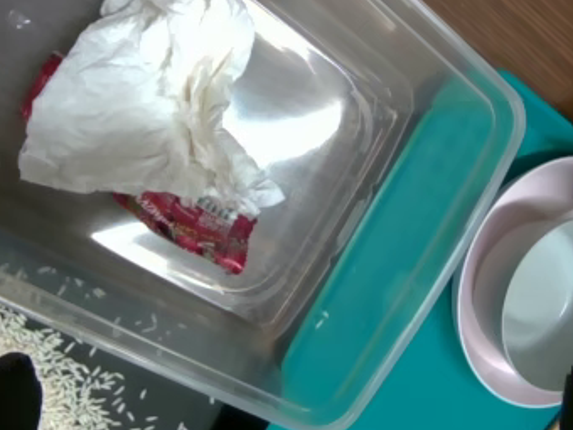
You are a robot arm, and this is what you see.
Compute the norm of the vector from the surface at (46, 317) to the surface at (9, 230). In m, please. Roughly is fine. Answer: ~0.10 m.
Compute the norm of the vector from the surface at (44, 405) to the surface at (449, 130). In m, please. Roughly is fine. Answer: ~0.28 m.
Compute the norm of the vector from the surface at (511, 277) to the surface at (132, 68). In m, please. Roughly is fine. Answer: ~0.26 m.
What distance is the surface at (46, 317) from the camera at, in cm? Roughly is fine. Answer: ~21 cm.
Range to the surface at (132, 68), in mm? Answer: ~254 mm.
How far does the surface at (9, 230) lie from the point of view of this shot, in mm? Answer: ~289 mm.
